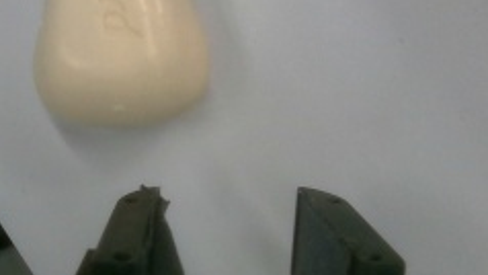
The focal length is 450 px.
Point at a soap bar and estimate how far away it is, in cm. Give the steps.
Location: (119, 52)
Endpoints: (39, 35), (204, 35)
Size in the image = 204 - 39 = 165 px
Real size: about 4.4 cm
Depth = focal length * real size / size in the image = 450 * 4.4 / 165 = 12.0 cm
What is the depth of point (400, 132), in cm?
13.4
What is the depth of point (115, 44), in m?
0.112
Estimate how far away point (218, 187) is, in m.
0.141
